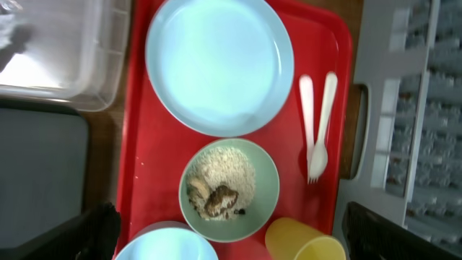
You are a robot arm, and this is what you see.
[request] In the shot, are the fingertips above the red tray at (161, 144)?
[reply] No.
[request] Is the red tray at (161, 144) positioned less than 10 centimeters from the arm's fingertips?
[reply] No.
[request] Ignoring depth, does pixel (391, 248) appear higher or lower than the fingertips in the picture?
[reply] Lower.
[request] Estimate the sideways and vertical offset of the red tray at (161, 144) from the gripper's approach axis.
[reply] 8.5 centimeters left, 6.7 centimeters down.
